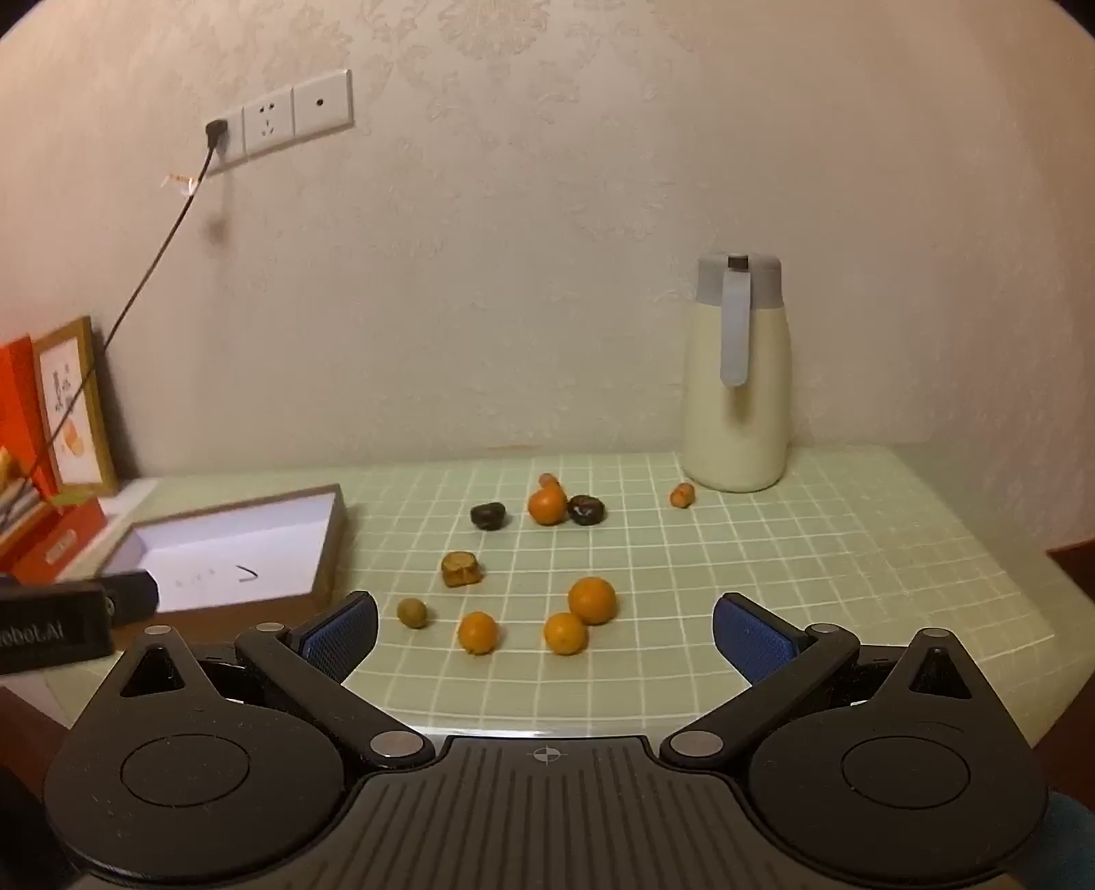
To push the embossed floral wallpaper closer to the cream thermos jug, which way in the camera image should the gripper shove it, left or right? Right
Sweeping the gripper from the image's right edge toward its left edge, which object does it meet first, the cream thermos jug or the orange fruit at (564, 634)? The cream thermos jug
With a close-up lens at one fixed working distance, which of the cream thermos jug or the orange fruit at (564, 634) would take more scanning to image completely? The cream thermos jug
